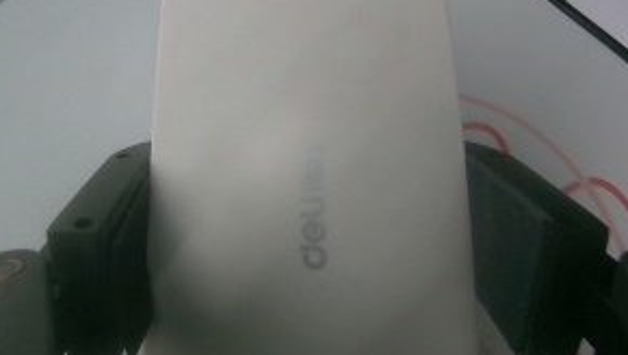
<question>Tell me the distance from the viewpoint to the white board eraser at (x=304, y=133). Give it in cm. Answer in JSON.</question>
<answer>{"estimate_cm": 8.6}</answer>
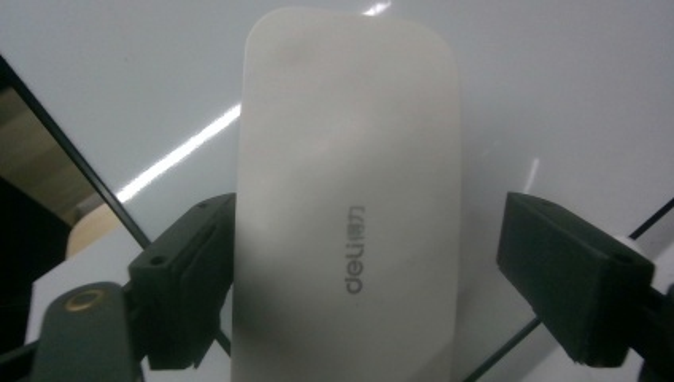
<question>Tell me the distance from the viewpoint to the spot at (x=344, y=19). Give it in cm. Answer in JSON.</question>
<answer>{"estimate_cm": 10.0}</answer>
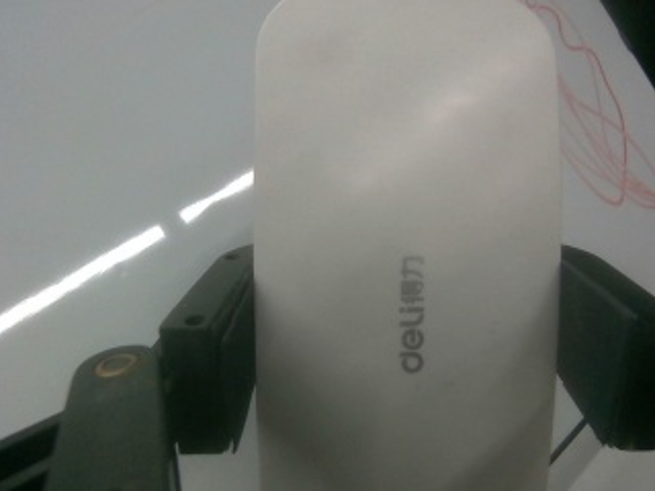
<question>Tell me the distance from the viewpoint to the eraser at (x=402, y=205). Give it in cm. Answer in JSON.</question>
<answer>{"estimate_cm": 8.3}</answer>
